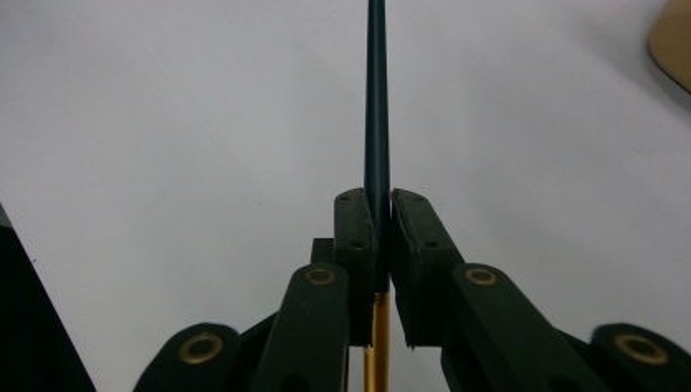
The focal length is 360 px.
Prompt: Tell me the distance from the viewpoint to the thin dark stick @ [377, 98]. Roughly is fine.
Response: 9 centimeters

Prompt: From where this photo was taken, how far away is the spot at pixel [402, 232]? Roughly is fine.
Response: 8 centimeters

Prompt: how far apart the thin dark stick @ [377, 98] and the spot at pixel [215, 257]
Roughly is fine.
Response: 12 centimeters

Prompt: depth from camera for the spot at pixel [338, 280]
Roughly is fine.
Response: 7 centimeters

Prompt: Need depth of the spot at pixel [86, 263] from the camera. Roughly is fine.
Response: 18 centimeters

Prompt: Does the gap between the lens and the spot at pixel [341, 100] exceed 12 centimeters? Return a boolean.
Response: True

